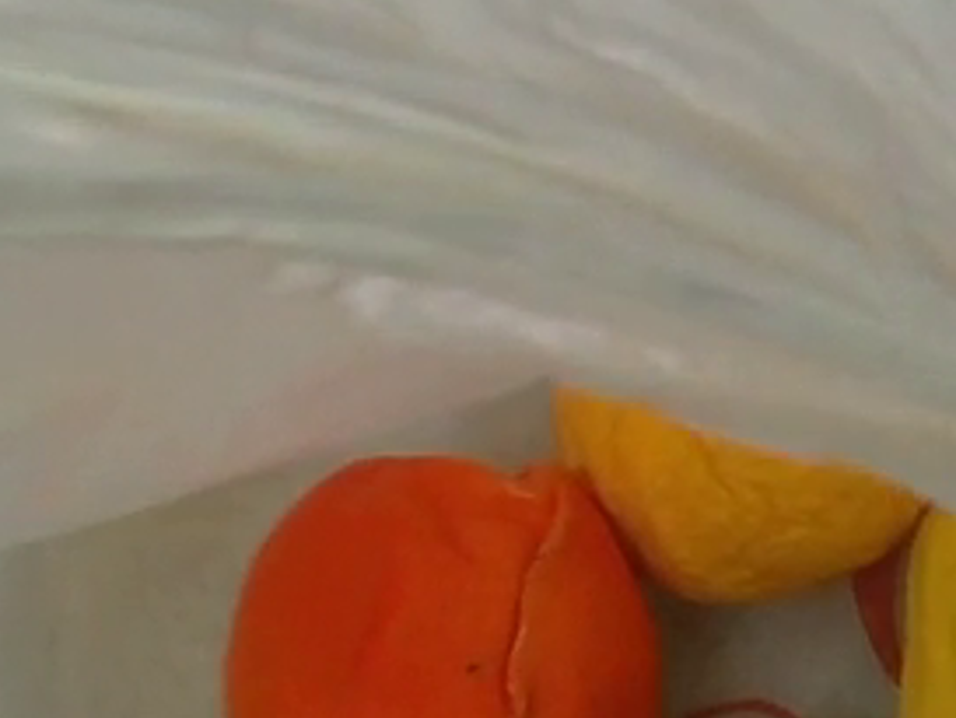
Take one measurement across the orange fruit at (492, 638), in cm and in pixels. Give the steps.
Real span: about 6.9 cm
Endpoints: (224, 695), (649, 605)
Span in the image = sqrt((649 - 224)^2 + (695 - 605)^2) = 434 px
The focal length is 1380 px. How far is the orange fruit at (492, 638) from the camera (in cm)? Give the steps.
Distance from the camera = focal length * real span / span in the image = 1380 * 6.9 / 434 = 21.9 cm
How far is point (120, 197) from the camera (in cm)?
36.0
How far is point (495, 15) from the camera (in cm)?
34.7
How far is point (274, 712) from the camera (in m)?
0.210
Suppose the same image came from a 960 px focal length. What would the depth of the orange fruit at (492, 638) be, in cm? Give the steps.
Distance from the camera = focal length * real span / span in the image = 960 * 6.9 / 434 = 15.3 cm
